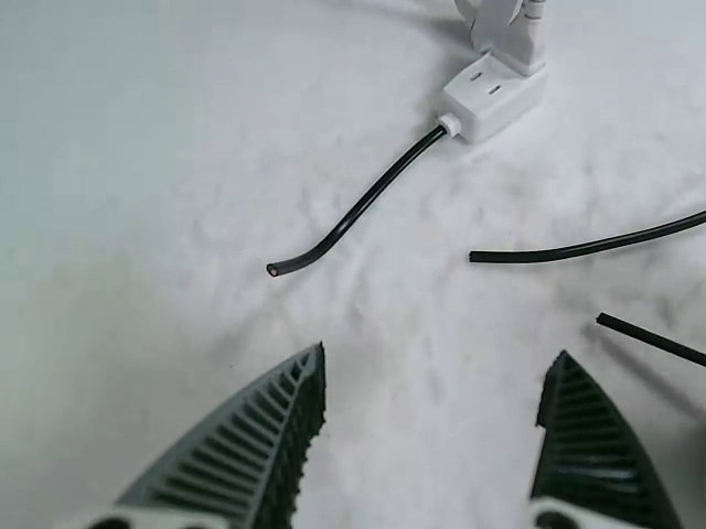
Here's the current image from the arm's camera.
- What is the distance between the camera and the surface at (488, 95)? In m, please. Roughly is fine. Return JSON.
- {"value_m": 0.21}
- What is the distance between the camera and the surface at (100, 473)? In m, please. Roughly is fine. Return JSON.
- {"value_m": 0.18}
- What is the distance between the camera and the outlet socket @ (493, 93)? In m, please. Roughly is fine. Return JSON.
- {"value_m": 0.21}
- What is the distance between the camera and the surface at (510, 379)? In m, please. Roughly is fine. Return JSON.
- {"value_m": 0.18}
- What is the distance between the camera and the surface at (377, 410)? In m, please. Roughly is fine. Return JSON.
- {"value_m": 0.18}
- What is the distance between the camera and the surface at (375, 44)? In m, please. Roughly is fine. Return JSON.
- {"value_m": 0.24}
